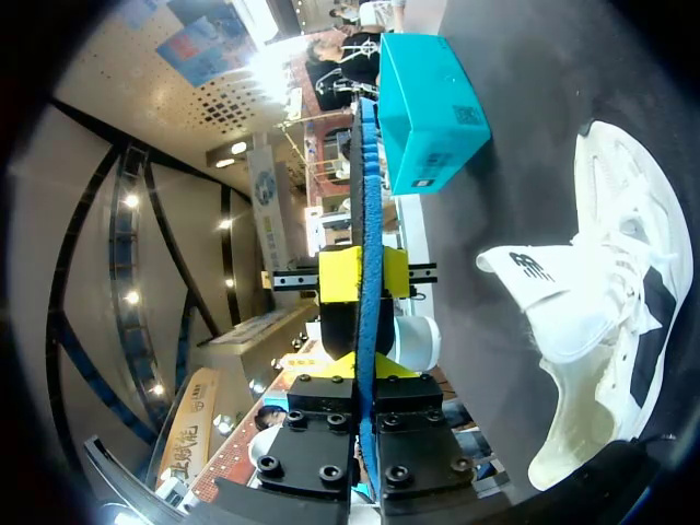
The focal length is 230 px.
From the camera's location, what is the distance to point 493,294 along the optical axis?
1.300 ft

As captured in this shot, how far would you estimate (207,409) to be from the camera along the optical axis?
387.4cm

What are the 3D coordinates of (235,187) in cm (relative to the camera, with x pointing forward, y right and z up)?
(691.0, -463.7, 291.3)

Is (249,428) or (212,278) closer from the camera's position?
(249,428)

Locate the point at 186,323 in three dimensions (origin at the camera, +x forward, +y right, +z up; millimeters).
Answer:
(5106, -5252, -1588)

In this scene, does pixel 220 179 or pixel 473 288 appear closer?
pixel 473 288

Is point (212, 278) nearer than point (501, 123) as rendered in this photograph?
No

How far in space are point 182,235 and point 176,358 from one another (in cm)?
352.2

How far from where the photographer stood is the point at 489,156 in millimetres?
324

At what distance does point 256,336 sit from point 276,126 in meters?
5.922

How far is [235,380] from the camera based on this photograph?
15.119ft

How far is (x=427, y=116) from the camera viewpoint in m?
0.293

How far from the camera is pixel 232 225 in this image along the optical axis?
711.7cm

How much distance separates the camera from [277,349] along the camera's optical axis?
19.880 feet

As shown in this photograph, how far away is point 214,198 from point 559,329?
27.402 feet

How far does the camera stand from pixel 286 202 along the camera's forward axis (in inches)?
283.29

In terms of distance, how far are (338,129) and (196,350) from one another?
746.4 cm
